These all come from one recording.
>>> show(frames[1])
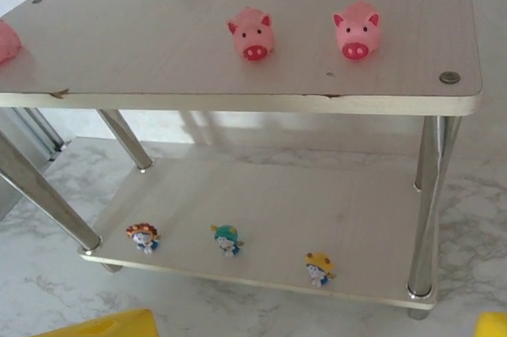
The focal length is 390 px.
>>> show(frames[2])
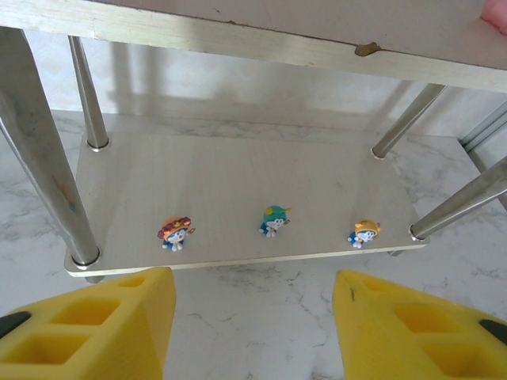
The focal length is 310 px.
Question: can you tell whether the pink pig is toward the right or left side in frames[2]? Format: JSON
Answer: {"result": "right"}

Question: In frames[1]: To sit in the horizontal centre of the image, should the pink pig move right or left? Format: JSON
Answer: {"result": "right"}

